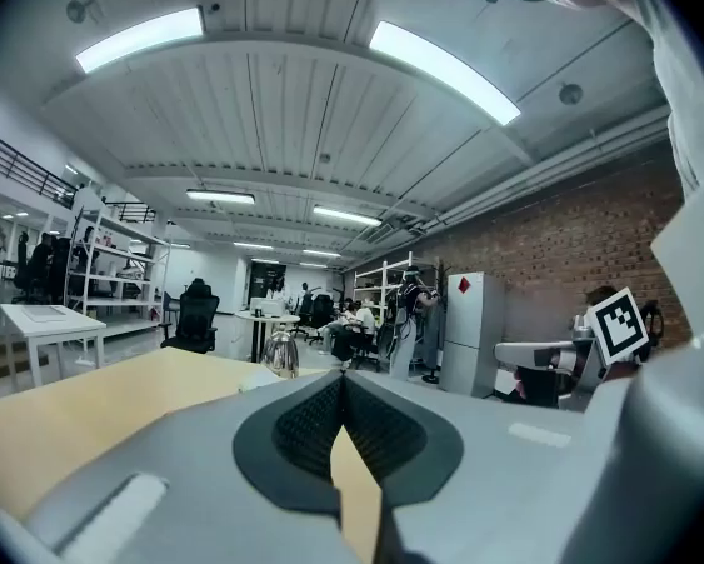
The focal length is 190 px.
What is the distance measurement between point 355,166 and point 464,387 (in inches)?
119.78

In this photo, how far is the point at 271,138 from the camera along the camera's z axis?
172.9 cm

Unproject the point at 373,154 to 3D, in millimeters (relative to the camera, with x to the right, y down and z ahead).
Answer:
(276, -1545, 2023)

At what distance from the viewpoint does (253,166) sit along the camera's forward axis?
2.221m

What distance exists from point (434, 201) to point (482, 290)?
71.60 inches

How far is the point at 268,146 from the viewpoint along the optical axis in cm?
186.8

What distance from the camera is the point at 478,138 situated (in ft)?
4.952

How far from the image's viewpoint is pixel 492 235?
2.308m

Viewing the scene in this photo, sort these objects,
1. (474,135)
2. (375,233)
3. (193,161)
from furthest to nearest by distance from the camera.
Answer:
(375,233)
(193,161)
(474,135)

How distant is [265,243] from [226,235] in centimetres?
114.0

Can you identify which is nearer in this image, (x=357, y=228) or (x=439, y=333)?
(x=439, y=333)

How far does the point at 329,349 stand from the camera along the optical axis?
3402 millimetres

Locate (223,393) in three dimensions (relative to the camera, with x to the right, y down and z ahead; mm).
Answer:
(-424, 377, 494)

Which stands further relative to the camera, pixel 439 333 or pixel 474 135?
pixel 439 333

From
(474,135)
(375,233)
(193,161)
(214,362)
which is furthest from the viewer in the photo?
(375,233)

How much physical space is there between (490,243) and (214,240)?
19.223ft

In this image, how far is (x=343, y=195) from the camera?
2700 millimetres

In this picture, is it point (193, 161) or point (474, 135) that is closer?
point (474, 135)

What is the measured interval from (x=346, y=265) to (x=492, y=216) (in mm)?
3525

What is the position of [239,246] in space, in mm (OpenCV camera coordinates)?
(-2982, -936, 4460)

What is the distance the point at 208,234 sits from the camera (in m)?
4.138

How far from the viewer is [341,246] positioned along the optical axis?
485.9 cm

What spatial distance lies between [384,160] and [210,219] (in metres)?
4.000
